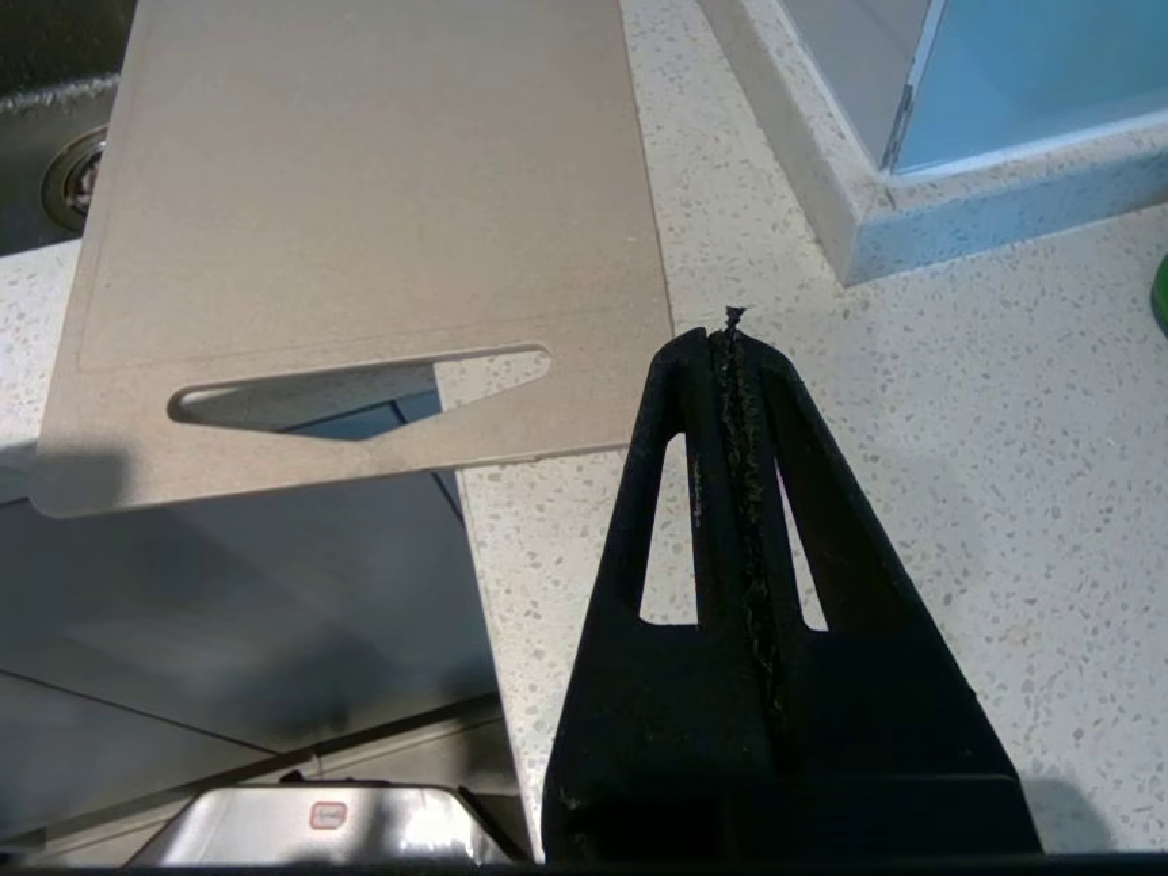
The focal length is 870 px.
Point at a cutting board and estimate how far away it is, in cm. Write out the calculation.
Pixel: (370, 209)
Edge pixels: (90, 213), (642, 144)
Apparent size = √((642 − 90)² + (213 − 144)²) = 556 px
Actual size ≈ 26.0 cm
Distance from the camera = focal length × actual size / apparent size = 870 × 26.0 / 556 = 40.7 cm
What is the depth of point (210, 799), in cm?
91.1
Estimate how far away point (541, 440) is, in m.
0.34
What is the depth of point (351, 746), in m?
1.20
